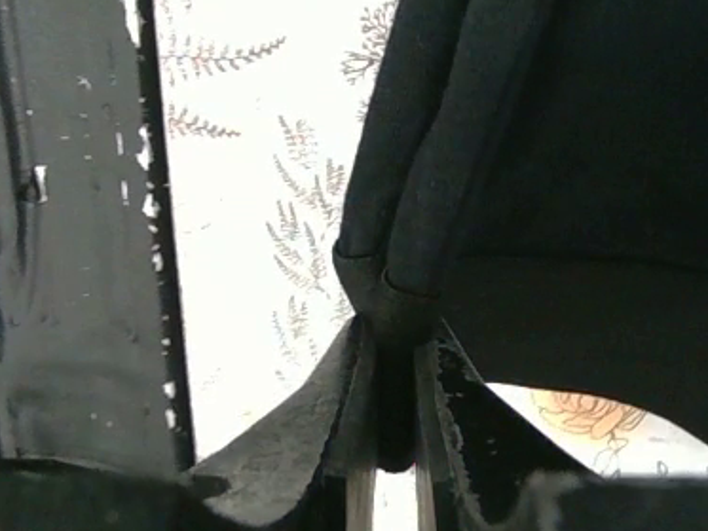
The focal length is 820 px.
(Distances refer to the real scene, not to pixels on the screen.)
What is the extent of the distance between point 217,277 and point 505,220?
0.287 ft

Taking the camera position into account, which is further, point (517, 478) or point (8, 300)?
point (8, 300)

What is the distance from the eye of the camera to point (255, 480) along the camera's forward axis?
0.078 m

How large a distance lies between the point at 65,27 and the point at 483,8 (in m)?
0.136

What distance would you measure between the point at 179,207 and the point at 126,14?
5.3 centimetres

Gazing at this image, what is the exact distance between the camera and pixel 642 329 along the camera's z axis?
18.6 centimetres

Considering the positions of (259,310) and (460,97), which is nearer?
(460,97)

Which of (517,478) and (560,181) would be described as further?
(560,181)

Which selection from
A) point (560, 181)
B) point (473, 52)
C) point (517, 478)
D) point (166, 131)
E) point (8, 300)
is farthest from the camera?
point (8, 300)

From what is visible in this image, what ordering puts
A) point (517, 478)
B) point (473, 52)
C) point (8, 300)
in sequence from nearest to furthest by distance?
point (517, 478)
point (473, 52)
point (8, 300)

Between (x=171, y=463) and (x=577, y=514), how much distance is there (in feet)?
0.800

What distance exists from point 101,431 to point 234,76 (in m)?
0.126

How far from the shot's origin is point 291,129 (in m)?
0.209

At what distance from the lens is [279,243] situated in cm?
22.1

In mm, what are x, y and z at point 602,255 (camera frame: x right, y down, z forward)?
(57, -2, 186)

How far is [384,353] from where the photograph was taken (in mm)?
127

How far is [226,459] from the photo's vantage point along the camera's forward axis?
8.5cm

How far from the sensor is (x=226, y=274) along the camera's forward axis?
0.231 m

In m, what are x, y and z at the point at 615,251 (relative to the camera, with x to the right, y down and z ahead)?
(0.060, -0.003, 0.184)

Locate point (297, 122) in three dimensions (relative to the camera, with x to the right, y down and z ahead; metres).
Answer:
(-0.014, -0.036, 0.207)

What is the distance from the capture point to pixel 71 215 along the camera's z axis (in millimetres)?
242

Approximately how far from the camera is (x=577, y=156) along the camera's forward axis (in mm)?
176

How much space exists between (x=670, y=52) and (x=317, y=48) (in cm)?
8.2
